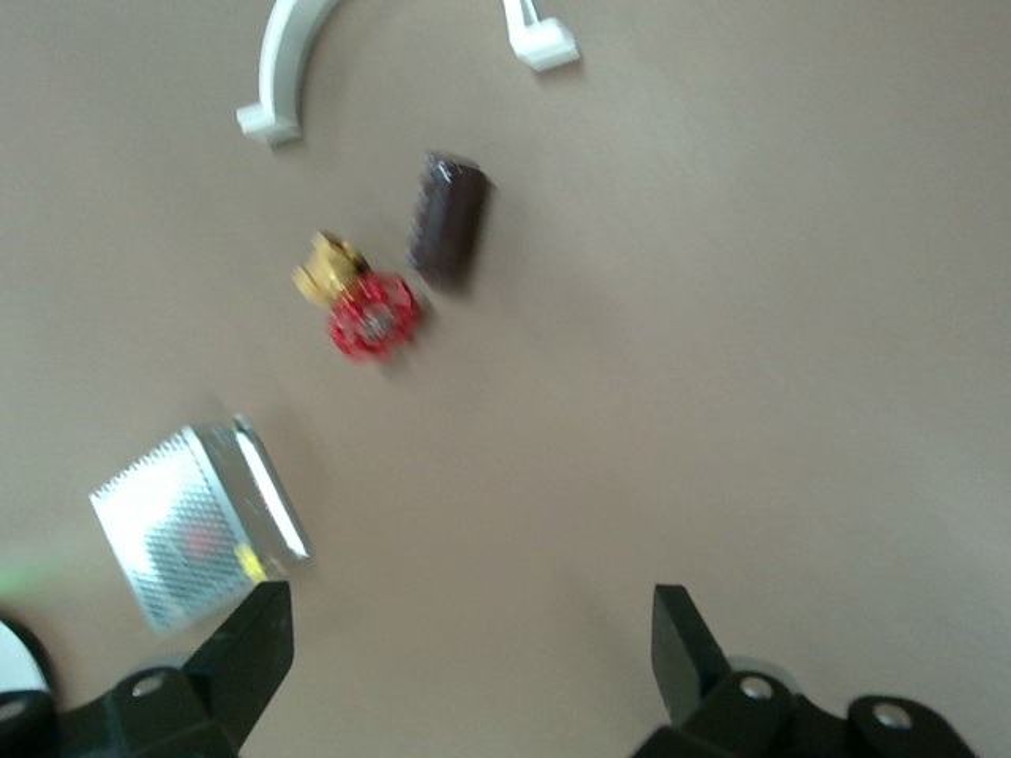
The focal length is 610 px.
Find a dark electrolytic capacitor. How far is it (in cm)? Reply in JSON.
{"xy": [454, 185], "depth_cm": 31.5}
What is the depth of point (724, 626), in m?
0.309
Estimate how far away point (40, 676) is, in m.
0.488
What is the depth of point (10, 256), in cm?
47.4
